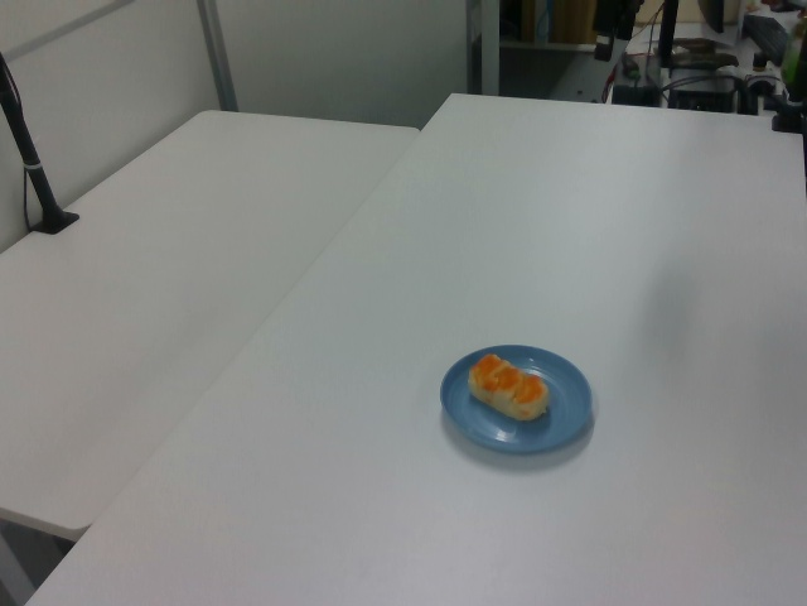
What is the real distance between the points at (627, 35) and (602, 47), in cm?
10.1
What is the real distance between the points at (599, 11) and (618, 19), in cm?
3.7
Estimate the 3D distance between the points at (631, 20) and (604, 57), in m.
0.10
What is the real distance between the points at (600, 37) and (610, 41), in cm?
1.5
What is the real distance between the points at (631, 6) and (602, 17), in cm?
9.4
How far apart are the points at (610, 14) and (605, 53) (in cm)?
5.9
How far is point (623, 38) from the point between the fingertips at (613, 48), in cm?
4.3
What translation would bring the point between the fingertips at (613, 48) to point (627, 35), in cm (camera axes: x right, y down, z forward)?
2.6, -2.6, 2.3
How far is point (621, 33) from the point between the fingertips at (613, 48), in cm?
4.4
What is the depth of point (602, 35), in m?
1.03
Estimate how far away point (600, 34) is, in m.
1.03
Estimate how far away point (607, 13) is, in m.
1.00
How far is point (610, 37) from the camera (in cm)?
103.7
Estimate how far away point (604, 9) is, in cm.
100.0
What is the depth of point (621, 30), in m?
1.12
